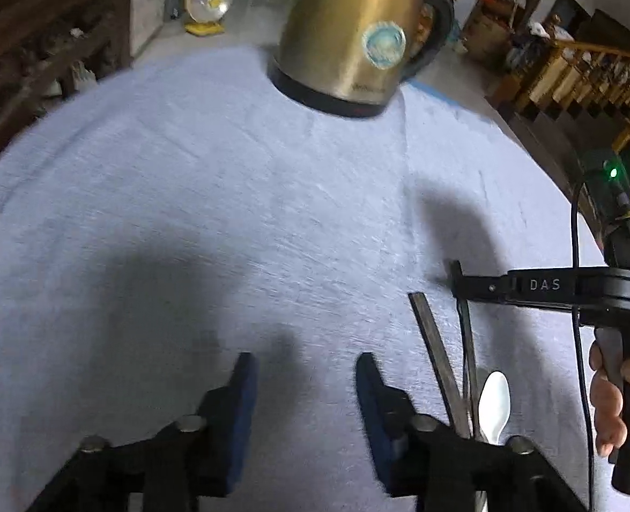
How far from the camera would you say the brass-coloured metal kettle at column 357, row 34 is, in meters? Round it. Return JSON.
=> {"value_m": 0.28}
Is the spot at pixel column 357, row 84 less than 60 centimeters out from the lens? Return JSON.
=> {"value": true}
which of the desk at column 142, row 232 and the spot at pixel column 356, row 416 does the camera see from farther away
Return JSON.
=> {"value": "desk at column 142, row 232"}
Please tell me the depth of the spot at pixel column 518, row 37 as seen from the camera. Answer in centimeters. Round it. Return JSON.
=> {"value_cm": 193}
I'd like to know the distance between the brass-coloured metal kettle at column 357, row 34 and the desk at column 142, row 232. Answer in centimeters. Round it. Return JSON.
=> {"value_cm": 28}
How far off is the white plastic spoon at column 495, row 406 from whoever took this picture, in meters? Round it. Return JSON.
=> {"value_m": 0.19}
